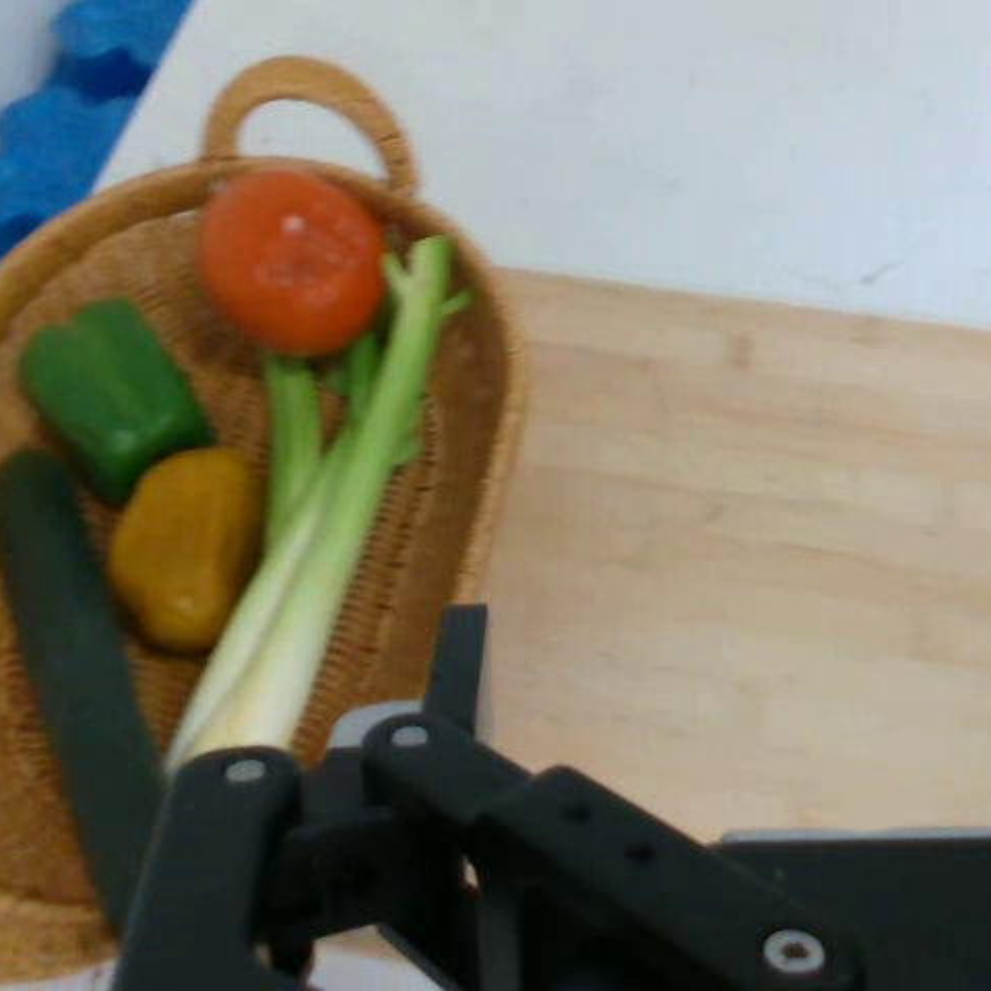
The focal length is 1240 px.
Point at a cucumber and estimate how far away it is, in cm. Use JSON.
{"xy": [69, 634], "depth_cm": 50.5}
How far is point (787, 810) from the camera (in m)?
0.53
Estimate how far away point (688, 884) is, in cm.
10.2
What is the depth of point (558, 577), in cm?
58.9
